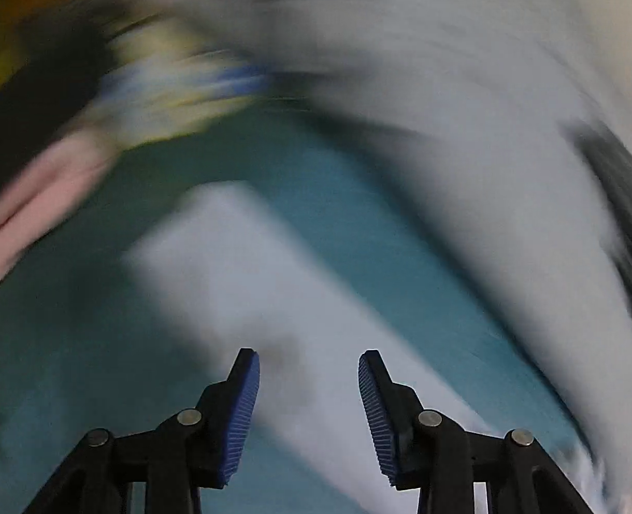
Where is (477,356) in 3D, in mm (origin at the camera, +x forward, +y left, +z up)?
(236, -137, -82)

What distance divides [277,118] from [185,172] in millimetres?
97

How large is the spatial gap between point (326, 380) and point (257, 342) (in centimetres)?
5.4

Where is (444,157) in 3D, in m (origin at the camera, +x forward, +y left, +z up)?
(0.226, -0.099, 0.078)

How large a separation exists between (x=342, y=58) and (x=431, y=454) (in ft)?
0.929

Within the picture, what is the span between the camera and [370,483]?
18.7cm

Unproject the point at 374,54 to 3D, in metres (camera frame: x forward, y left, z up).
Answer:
(0.227, -0.051, 0.170)

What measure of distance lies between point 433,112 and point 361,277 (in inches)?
5.61

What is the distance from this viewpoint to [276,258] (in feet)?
0.746

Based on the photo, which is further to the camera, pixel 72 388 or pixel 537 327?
pixel 537 327

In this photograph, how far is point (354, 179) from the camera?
26.3 cm

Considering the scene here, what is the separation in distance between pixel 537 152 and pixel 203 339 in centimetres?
31.3

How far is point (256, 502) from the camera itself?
0.167 metres

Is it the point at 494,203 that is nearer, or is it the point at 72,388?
the point at 72,388

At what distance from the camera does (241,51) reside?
28.9 centimetres

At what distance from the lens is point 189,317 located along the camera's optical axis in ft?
0.661

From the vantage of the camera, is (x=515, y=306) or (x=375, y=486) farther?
(x=515, y=306)

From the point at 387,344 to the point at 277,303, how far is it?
85mm

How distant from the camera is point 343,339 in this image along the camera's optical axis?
219 millimetres

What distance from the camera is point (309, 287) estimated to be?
226 millimetres

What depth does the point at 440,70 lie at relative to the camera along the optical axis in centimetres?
22.0
